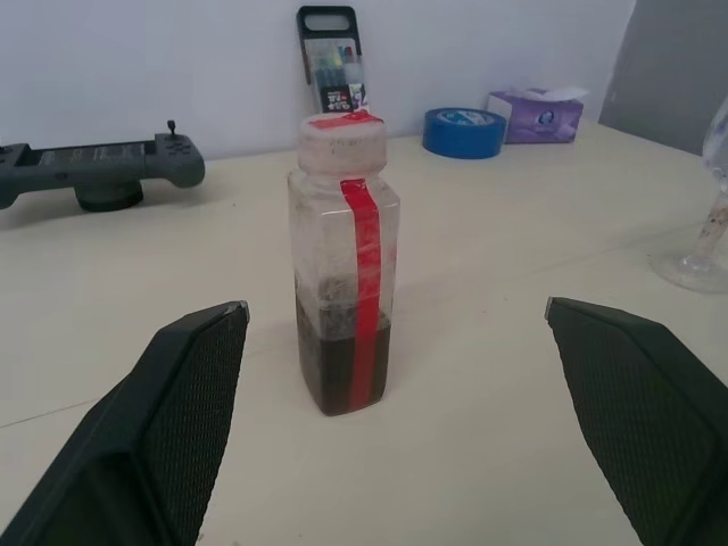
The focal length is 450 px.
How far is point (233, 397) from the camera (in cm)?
9.3
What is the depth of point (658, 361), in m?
0.069
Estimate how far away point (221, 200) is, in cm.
49.6
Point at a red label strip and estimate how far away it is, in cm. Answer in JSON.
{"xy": [355, 190], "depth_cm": 19.2}
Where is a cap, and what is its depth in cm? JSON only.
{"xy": [339, 145], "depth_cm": 18.2}
